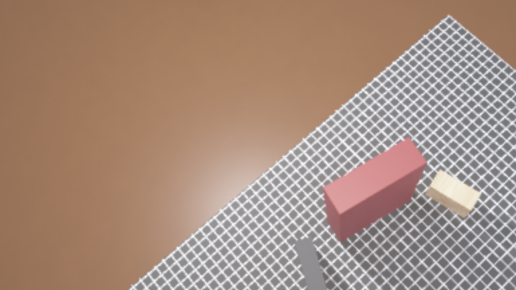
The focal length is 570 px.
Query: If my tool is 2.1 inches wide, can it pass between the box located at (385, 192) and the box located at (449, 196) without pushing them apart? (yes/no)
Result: no
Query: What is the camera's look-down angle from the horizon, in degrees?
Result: approximately 69 degrees
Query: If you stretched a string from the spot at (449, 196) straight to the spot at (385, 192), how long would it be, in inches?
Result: approximately 6.5 inches
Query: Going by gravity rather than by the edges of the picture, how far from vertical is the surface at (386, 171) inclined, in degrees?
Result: approximately 90 degrees
